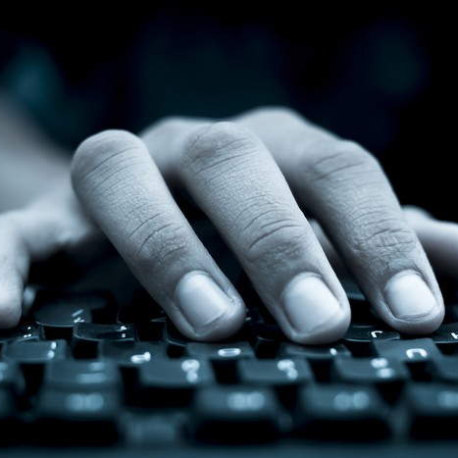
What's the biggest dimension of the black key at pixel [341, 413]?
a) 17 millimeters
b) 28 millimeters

a)

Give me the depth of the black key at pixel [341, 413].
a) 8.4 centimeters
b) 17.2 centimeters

b)

